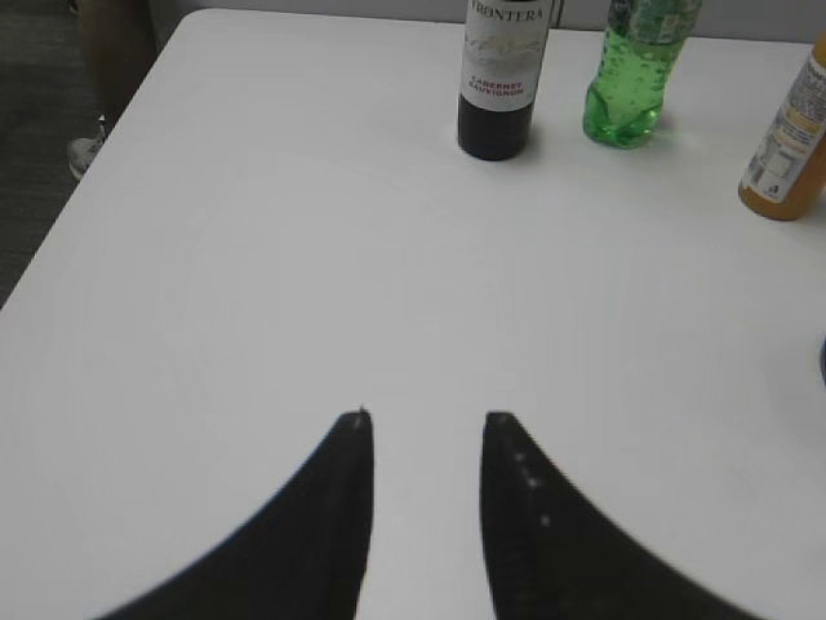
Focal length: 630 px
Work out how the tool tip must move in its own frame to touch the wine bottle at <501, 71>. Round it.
Right 6 centimetres, then up 6 centimetres, then forward 39 centimetres.
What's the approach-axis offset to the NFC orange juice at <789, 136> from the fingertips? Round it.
35 centimetres.
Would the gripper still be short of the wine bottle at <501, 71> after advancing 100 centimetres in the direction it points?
No.
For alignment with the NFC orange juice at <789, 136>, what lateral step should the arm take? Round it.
Right 25 centimetres.
